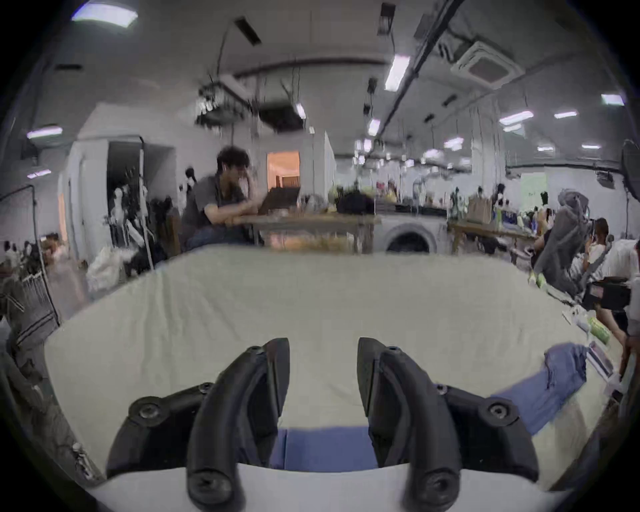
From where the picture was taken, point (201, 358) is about 11.1 in away.
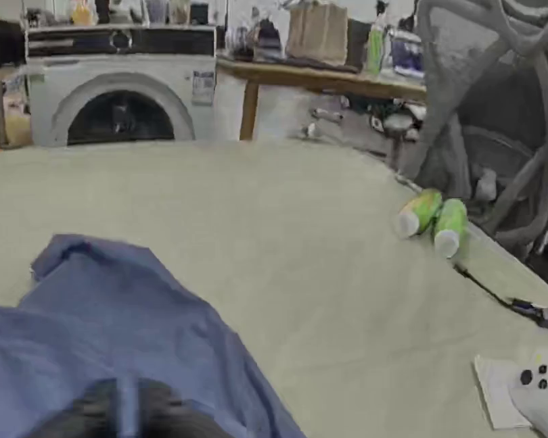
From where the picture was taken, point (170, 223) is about 20.3 in away.
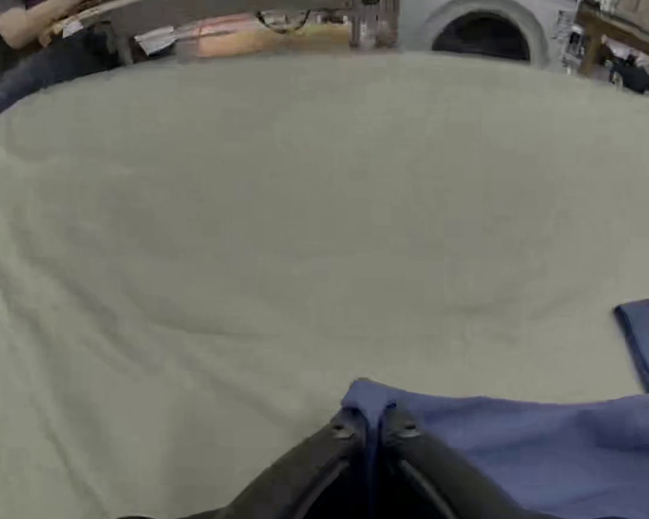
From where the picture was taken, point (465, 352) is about 6.5 in away.
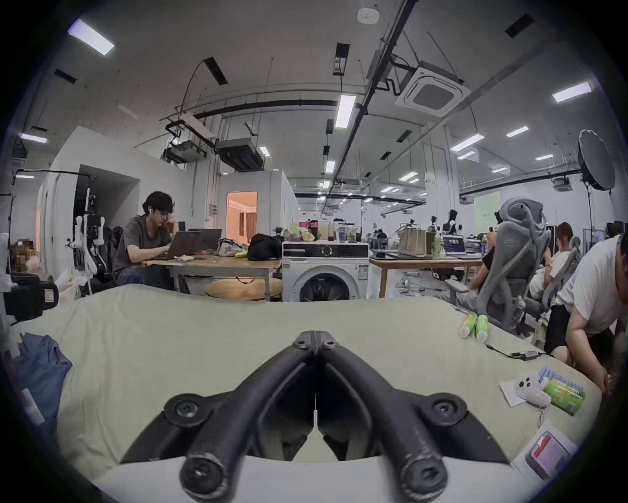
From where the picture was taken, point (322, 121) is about 221.0 in away.
